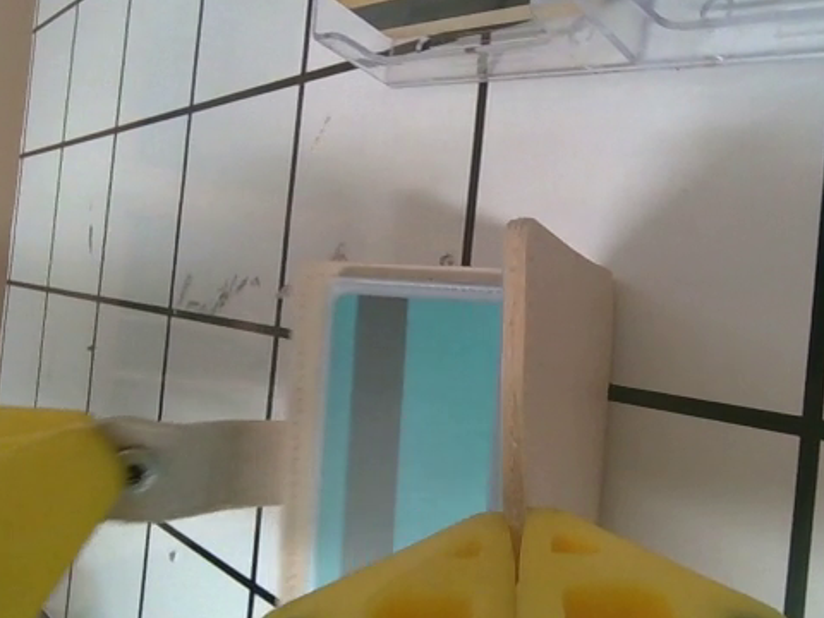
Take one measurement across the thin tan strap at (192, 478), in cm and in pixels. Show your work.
Actual span ≈ 2.0 cm
Endpoints: (192, 518), (194, 423)
Span in the image = √((194 - 192)² + (518 - 423)²) = 95 px
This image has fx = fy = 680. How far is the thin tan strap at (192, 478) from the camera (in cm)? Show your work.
Depth = focal length · actual span / span in the image = 680 · 2.0 / 95 = 14.3 cm
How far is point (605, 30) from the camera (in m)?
0.163
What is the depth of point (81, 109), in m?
0.443
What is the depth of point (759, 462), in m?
0.140
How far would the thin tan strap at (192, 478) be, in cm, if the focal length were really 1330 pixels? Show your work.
Depth = focal length · actual span / span in the image = 1330 · 2.0 / 95 = 28.0 cm
